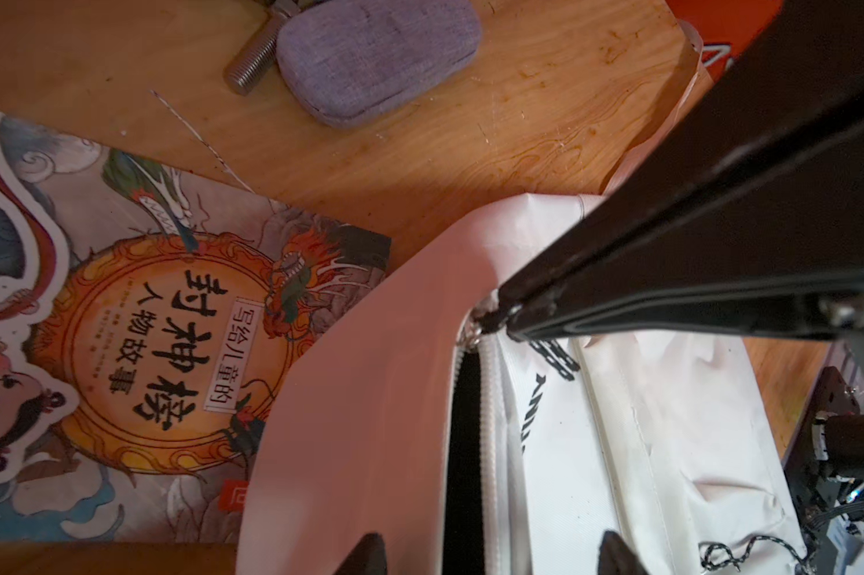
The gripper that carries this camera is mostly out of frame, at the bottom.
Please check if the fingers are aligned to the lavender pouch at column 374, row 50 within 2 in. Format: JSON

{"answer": false}

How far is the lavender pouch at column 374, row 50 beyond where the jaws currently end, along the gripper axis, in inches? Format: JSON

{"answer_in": 9.4}

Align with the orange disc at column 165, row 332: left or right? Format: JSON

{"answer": "left"}

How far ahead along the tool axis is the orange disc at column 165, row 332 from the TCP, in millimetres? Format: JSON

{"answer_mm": 114}

